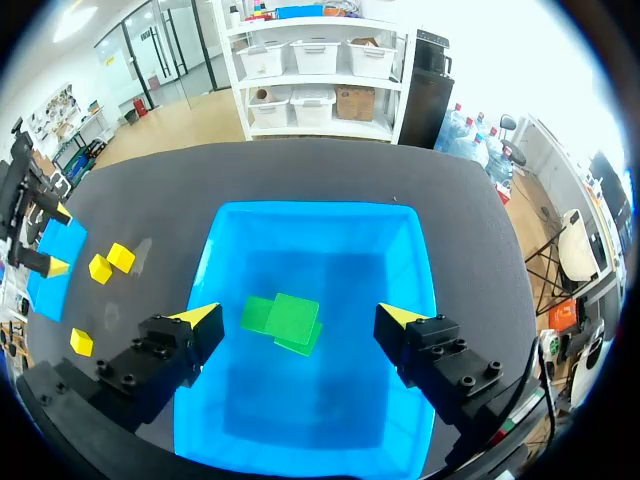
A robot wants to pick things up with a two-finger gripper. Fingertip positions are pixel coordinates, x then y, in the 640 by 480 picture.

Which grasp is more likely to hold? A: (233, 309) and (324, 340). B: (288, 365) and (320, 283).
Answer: B

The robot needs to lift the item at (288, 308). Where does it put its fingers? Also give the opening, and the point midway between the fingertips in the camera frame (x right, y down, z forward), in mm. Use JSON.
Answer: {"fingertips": [[272, 348], [286, 287]], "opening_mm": 58, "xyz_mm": [-25, 75, 177]}

